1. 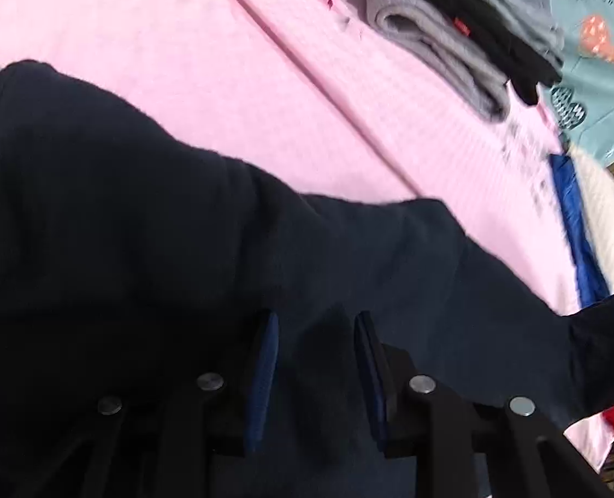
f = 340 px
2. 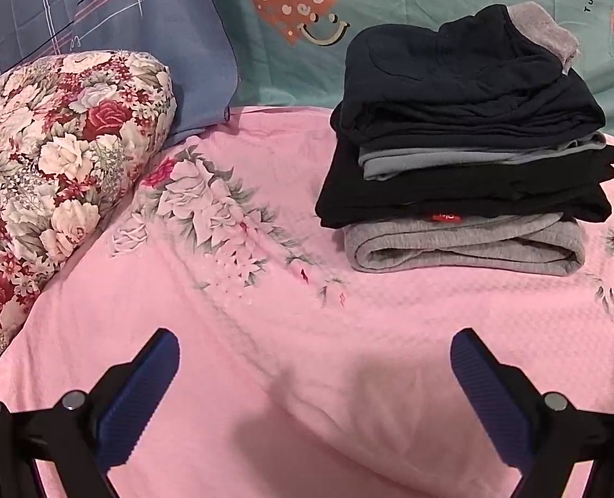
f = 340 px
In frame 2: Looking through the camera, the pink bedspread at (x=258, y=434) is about 20 centimetres away.
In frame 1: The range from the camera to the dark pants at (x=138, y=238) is 10 centimetres.
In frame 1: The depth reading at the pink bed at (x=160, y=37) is 14 centimetres.
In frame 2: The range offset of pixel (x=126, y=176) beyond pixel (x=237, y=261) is 9 centimetres.
